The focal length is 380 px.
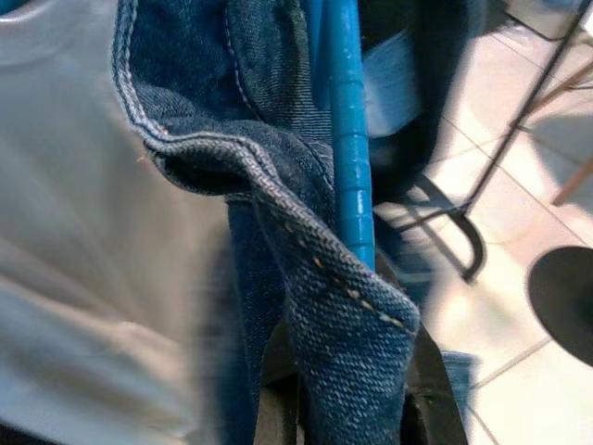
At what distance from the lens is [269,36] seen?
0.14 metres

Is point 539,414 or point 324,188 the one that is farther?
point 539,414

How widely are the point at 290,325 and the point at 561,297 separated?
101.4 cm

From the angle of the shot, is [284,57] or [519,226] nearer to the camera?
[284,57]

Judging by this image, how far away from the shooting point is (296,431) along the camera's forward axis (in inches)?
2.40

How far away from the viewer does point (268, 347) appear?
0.07m

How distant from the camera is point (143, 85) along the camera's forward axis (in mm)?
93

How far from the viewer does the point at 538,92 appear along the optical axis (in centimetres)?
56.1

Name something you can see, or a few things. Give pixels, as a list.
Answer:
- blue hanger [349,139]

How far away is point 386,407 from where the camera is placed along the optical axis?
56 millimetres

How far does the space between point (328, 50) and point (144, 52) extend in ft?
0.16

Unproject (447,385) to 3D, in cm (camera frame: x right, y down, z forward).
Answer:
(2.6, 2.9, 6.6)

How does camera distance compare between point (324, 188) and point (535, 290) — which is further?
point (535, 290)

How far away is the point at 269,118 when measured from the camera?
5.62 inches

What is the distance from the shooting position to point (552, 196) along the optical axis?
1.02m

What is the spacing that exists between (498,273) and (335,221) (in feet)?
3.14

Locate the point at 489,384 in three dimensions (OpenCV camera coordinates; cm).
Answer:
(39.0, 33.3, 75.8)

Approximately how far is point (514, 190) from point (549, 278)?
273mm
